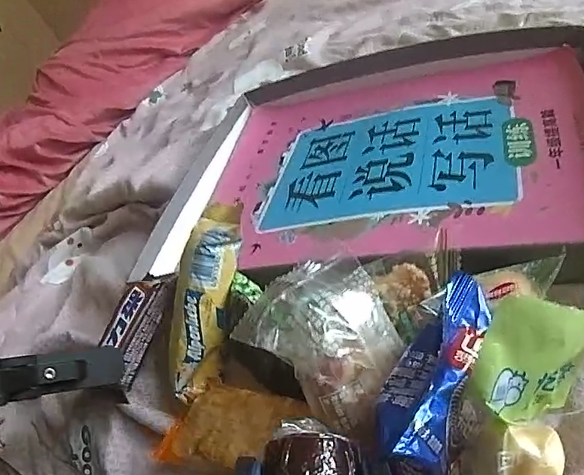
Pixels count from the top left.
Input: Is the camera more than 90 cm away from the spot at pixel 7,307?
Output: No
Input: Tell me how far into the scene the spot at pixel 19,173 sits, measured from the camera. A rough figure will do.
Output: 71 cm
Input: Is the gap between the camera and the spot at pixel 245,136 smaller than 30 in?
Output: Yes
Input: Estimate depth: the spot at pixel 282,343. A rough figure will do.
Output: 15 cm
